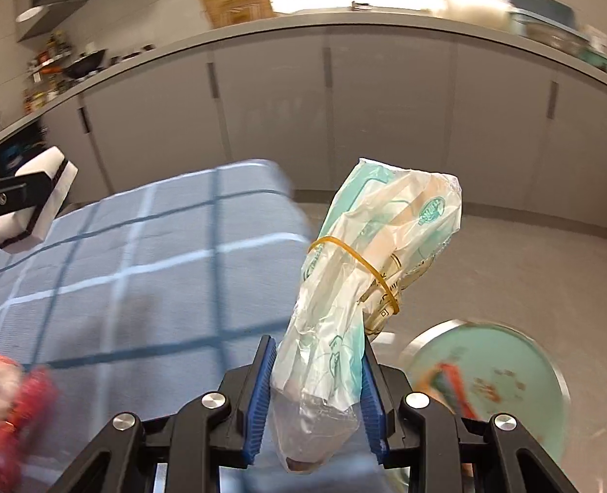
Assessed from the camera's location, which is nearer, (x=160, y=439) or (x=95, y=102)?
(x=160, y=439)

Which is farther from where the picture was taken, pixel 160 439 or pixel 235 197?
pixel 235 197

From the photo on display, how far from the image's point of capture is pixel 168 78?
100.5 cm

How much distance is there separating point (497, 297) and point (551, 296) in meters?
0.242

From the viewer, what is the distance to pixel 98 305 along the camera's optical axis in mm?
241

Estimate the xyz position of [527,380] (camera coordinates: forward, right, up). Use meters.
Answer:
(0.264, 0.273, -0.157)

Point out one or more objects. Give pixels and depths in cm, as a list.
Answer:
- pale green bin (491,389): 33.1 cm
- plastic bag (369,272): 11.3 cm

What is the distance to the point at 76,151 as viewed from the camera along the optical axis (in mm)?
1307

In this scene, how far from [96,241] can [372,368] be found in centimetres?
38.4

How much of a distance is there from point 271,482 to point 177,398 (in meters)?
0.085

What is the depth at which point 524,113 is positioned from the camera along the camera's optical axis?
0.791 meters

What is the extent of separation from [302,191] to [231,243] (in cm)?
98.4

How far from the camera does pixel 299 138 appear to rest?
3.586 ft

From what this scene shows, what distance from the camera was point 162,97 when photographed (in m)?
1.063

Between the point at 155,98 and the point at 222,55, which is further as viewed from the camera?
the point at 155,98

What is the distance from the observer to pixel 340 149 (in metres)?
1.087

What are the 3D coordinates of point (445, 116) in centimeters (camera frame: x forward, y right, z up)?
(90.2, 48.8, 46.5)

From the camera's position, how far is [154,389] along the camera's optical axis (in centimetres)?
17.3
